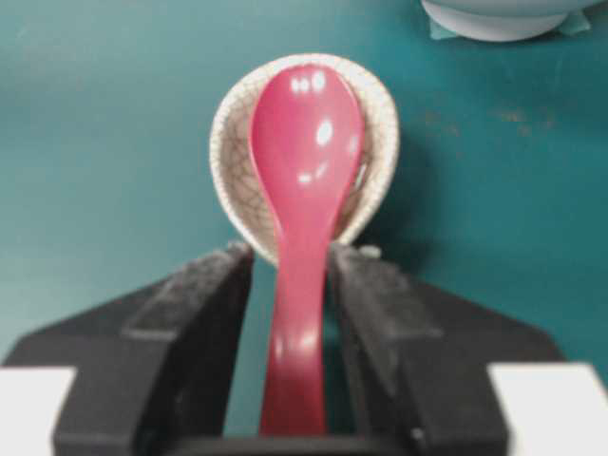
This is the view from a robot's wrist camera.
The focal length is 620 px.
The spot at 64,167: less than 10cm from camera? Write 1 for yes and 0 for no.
0
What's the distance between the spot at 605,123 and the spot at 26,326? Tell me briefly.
Looks like 21.0cm.
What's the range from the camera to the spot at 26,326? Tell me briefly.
Roughly 20.2cm.
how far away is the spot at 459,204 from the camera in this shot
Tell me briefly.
Looks like 20.7cm.
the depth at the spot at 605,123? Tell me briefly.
The spot at 605,123 sits about 21.8cm away.
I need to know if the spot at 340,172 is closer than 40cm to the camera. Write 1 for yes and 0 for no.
1
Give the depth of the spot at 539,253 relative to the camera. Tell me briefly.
Estimated at 19.2cm.
